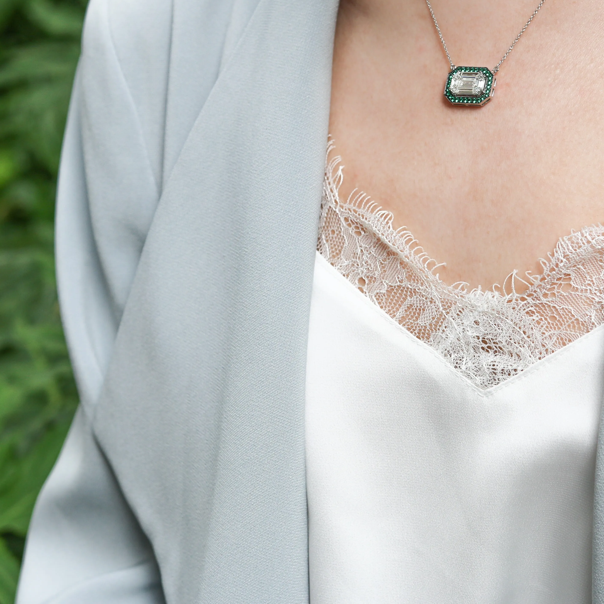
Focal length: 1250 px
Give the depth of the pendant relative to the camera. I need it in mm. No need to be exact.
569
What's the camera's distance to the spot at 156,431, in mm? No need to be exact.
613
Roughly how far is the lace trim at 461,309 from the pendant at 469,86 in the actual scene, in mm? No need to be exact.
104
